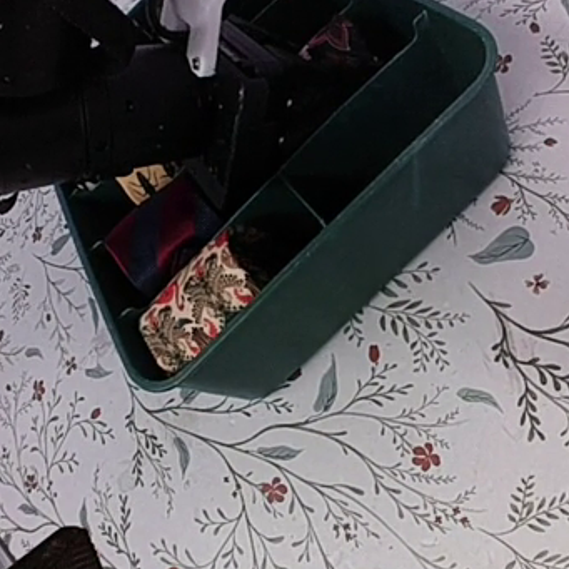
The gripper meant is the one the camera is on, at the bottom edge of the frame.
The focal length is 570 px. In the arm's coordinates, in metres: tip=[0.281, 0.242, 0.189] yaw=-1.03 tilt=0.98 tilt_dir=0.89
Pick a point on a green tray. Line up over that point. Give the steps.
Green tray: pixel (412, 149)
Where the gripper would land: (513, 525)
Error right in the image ≈ -0.007 m
Error up in the image ≈ 0.152 m
Image right, in the arm's axes = (cos(yaw), sin(yaw)) = (cos(-1.03), sin(-1.03)) = (0.515, -0.857)
Image up, in the arm's axes = (-sin(yaw), cos(yaw)) = (0.857, 0.515)
Move = error right × image right + error up × image up = -0.007 × (0.515, -0.857) + 0.152 × (0.857, 0.515) = (0.127, 0.084) m
New position = tip + move = (0.281, 0.242) + (0.127, 0.084) = (0.408, 0.326) m
Distance to move = √(0.127² + 0.084²) = 0.152 m
Already lined up (within 0.02 m)? 0.152 ≥ 0.02, so no
